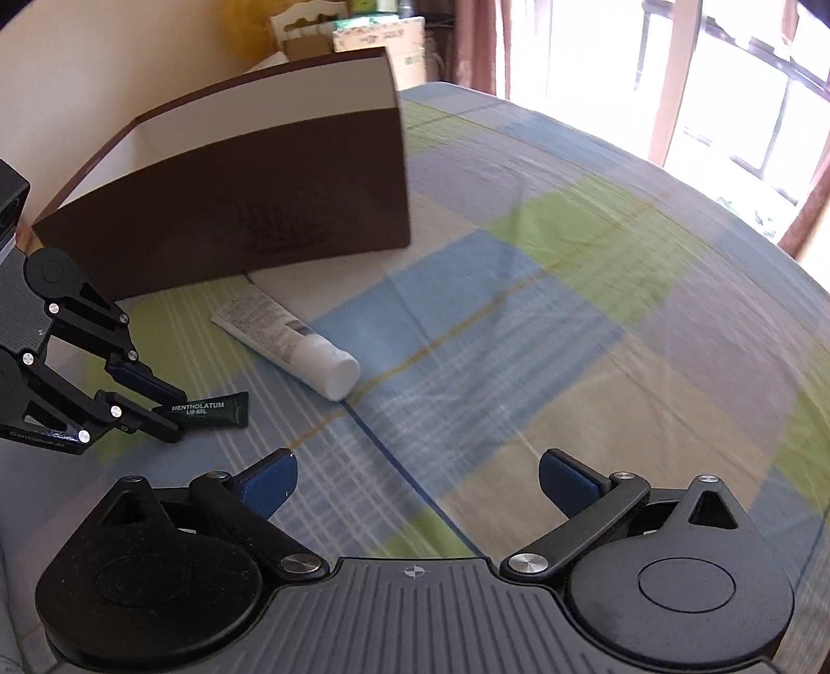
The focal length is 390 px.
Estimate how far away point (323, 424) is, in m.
0.217
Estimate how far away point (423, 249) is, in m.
0.296
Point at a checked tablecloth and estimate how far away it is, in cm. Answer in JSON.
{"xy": [570, 321], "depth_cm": 24.6}
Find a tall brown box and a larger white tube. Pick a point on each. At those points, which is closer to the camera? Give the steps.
Tall brown box: at (233, 217), depth ≈ 25.3 cm
Larger white tube: at (295, 345), depth ≈ 22.1 cm
Depths: 22.1 < 25.3
Closer to the camera: larger white tube
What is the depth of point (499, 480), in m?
0.191
